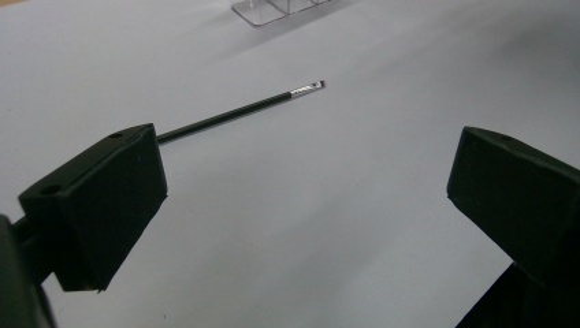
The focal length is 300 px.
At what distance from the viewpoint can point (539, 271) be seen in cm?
6.2

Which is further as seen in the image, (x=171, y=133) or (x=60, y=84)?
(x=60, y=84)

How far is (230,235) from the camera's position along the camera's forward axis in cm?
17.9

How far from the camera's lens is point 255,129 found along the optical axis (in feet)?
0.755

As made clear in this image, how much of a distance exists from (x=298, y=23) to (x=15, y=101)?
26.9 cm

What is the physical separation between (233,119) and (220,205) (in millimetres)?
77

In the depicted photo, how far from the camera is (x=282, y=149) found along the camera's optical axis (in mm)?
219

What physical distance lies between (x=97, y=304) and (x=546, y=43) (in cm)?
44.9

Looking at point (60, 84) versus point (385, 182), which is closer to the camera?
point (385, 182)

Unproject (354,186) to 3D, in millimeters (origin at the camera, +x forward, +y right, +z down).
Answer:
(202, 45, 16)

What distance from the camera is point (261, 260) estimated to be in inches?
6.72

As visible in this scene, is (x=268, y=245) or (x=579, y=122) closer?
(x=268, y=245)

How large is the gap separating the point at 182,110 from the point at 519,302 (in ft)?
0.846

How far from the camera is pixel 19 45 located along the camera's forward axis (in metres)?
0.289

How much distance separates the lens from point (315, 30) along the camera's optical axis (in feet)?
1.028

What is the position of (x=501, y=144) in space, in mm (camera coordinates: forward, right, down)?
(72, 52, -5)

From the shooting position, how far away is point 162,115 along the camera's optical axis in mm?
237
